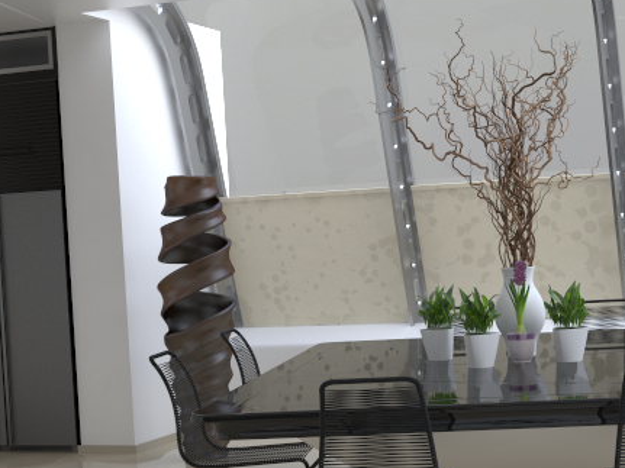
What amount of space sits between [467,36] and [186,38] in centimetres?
209

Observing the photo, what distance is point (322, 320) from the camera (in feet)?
32.1

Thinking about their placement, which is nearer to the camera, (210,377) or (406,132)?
(210,377)

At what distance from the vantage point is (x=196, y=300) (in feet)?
28.2

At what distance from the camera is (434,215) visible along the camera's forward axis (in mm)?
9169

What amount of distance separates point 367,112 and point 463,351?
3035mm

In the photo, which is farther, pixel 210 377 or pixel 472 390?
pixel 210 377

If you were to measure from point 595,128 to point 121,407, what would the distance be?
3721 mm

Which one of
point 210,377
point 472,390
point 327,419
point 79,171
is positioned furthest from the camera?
point 79,171

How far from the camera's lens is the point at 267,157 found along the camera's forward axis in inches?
378

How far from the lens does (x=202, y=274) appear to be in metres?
8.19

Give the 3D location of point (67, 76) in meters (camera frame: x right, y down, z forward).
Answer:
(-1.64, -1.06, 8.91)

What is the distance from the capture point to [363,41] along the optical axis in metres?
9.05

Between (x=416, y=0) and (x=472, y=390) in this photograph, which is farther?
(x=416, y=0)

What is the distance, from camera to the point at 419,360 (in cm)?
626

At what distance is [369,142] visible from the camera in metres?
9.27

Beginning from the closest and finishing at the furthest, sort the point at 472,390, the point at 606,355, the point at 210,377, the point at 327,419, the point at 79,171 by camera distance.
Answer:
the point at 327,419 → the point at 472,390 → the point at 606,355 → the point at 210,377 → the point at 79,171

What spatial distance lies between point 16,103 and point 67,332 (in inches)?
63.4

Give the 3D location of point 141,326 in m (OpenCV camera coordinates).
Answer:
(-1.16, 0.64, 8.91)

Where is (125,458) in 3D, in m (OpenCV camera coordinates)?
(-1.22, 1.48, 8.58)

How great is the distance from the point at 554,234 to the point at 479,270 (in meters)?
0.63

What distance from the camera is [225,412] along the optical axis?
4.75 metres

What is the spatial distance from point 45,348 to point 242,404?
436 cm
